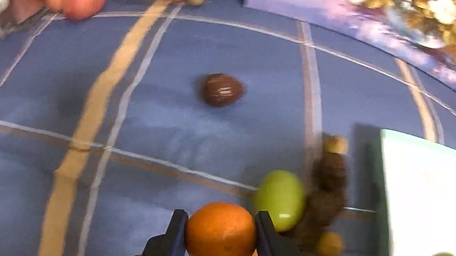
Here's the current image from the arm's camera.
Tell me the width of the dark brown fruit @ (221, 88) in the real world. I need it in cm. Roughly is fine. Roughly 5 centimeters.
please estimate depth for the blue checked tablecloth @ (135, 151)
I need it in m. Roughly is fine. Roughly 0.21 meters.
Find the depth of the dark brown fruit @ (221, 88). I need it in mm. Roughly 227 millimeters.
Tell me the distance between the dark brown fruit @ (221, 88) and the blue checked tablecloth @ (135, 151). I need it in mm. Roughly 101 millimeters.
